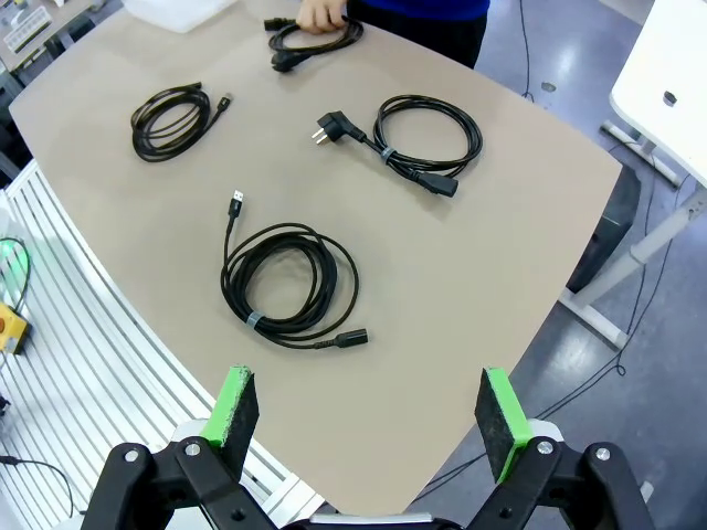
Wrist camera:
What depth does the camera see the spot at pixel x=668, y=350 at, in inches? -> Maybe 47.0 in.
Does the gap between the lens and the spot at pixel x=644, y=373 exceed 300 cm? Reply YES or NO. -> NO
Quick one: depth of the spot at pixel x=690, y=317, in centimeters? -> The spot at pixel x=690, y=317 sits about 122.8 cm away.
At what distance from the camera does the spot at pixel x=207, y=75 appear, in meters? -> Depth: 0.603 m.
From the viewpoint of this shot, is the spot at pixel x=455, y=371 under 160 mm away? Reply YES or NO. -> NO
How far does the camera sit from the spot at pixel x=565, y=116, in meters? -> 1.649 m or so.
